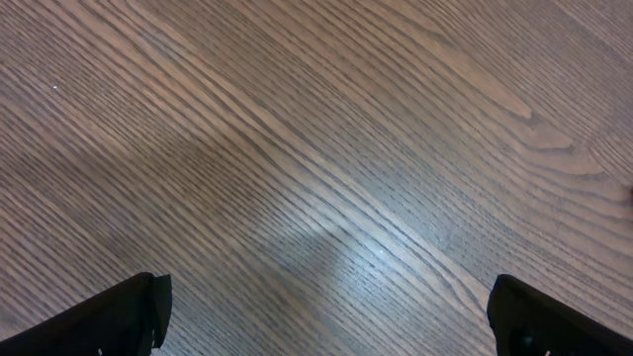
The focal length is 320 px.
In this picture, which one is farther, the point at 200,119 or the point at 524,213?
the point at 524,213

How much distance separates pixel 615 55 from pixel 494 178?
0.154 metres

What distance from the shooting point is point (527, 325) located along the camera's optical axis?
7.6 centimetres

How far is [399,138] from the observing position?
203 mm

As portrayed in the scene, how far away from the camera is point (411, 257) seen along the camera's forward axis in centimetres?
19.2

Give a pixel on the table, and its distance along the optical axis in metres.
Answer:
[297,148], 0.191 metres

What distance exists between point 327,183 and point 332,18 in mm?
109

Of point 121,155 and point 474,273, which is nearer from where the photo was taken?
point 121,155

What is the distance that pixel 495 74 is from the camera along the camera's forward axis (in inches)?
8.81

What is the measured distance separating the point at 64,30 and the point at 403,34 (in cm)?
20.4

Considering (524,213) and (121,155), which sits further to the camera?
(524,213)

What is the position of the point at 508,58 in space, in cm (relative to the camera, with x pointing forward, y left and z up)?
(22.8, -13.7, 8.6)

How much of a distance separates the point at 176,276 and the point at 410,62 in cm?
19.3

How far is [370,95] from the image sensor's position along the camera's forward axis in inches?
8.05

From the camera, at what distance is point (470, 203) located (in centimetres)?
20.5

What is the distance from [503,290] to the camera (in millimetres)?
87

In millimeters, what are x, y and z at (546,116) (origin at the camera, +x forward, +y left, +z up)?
(226, -162, 44)

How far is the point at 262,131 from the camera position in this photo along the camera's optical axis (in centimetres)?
18.9
